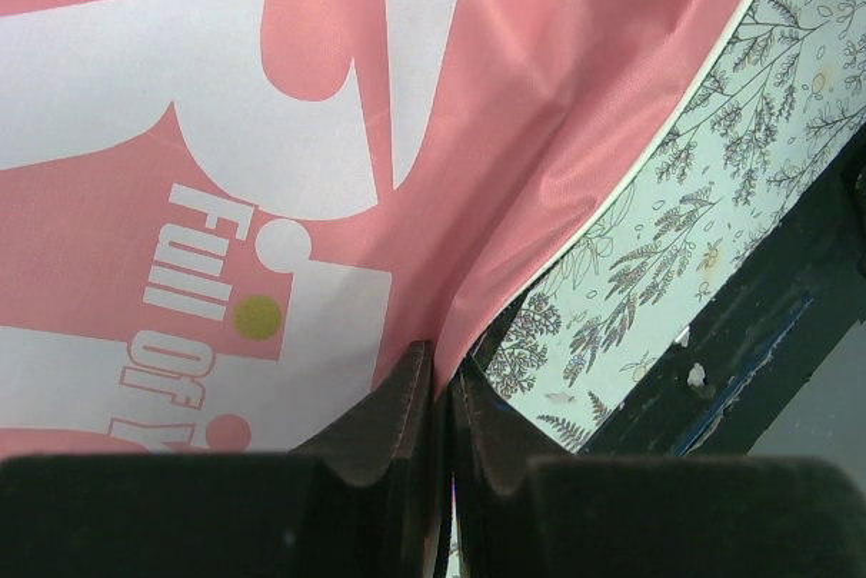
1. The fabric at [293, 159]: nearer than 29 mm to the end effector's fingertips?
no
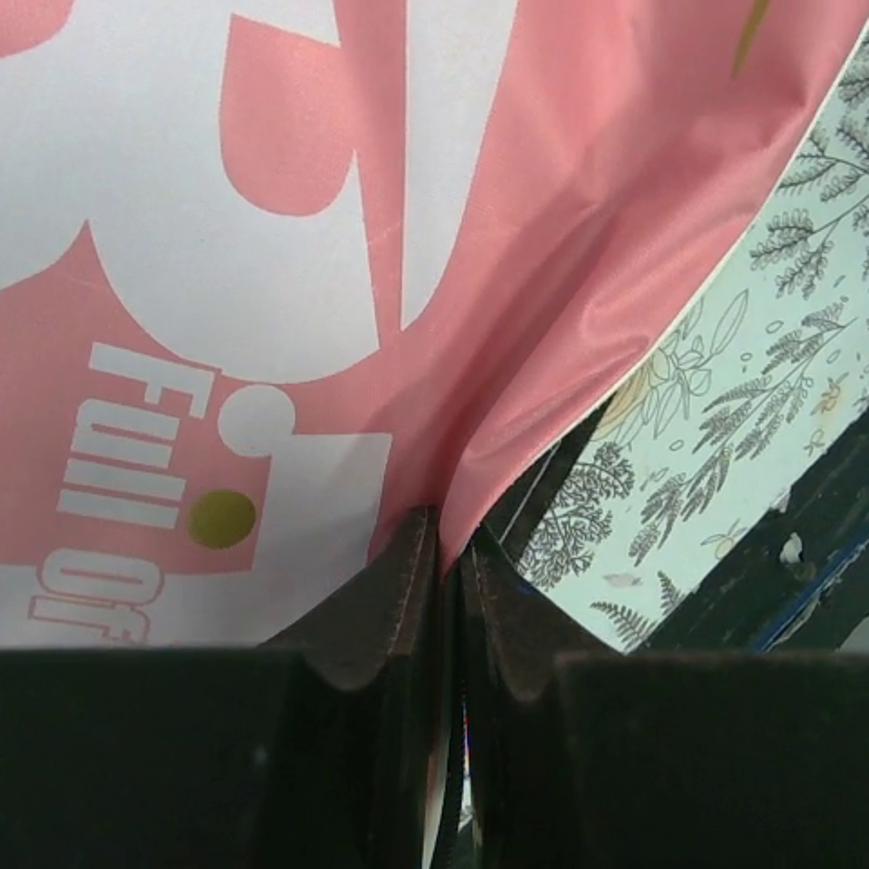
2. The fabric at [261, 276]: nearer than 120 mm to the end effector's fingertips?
yes
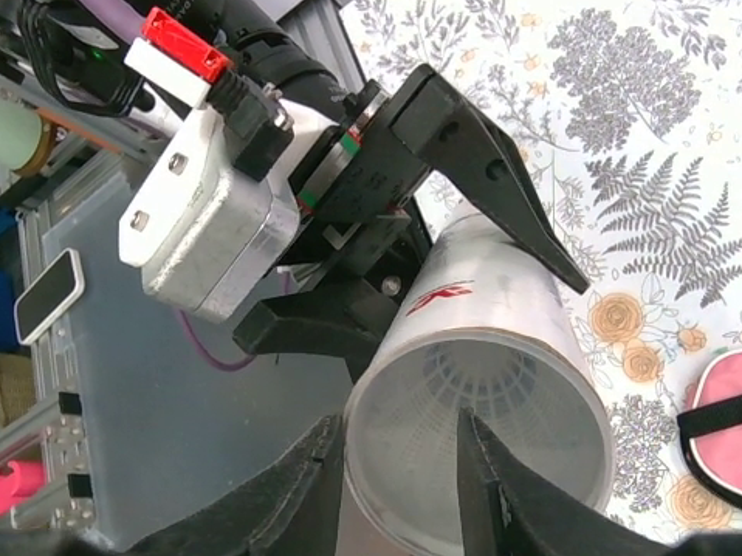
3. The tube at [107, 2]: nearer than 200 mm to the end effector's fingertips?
yes
